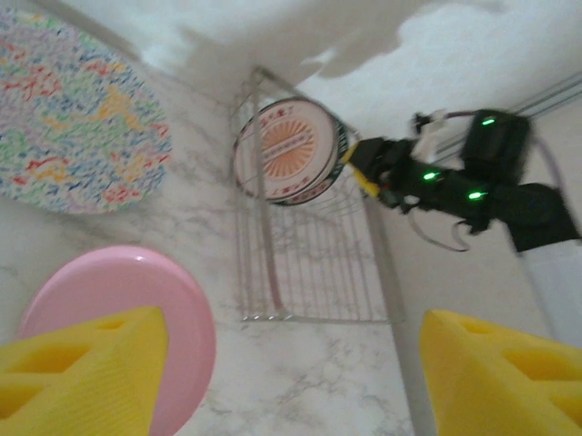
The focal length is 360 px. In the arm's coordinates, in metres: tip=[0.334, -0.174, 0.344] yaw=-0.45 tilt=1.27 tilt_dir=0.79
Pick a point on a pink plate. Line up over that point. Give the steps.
Pink plate: pixel (110, 300)
Going straight down, the gripper lands: left of the image
Gap right in the image ≈ 0.052 m
Gap up in the image ≈ 0.104 m
Image right, in the arm's axes = (cos(yaw), sin(yaw)) = (cos(-0.45), sin(-0.45)) = (0.900, -0.435)
Image up, in the arm's axes = (-sin(yaw), cos(yaw)) = (0.435, 0.900)
Move = gap right · image right + gap up · image up = 0.052 · (0.900, -0.435) + 0.104 · (0.435, 0.900) = (0.092, 0.071) m
Goal = tip + move = (0.334, -0.174) + (0.092, 0.071) = (0.426, -0.103) m
Length of the move = √(0.092² + 0.071²) = 0.116 m
Lined up before the move (within 0.02 m)? 0.116 ≥ 0.02, so no
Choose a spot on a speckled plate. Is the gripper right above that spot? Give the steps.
Speckled plate: pixel (74, 119)
Going straight down, the gripper lands: left of the image
Gap right in the image ≈ -0.051 m, ignoring height (the point only appears right of the landing spot because of the viewpoint)
Gap up in the image ≈ 0.293 m
Image right, in the arm's axes = (cos(yaw), sin(yaw)) = (cos(-0.45), sin(-0.45)) = (0.900, -0.435)
Image up, in the arm's axes = (-sin(yaw), cos(yaw)) = (0.435, 0.900)
Move = gap right · image right + gap up · image up = -0.051 · (0.900, -0.435) + 0.293 · (0.435, 0.900) = (0.082, 0.286) m
Goal = tip + move = (0.334, -0.174) + (0.082, 0.286) = (0.416, 0.112) m
Length of the move = √(0.082² + 0.286²) = 0.298 m
Lined up (within 0.02 m)? 0.298 ≥ 0.02, so no
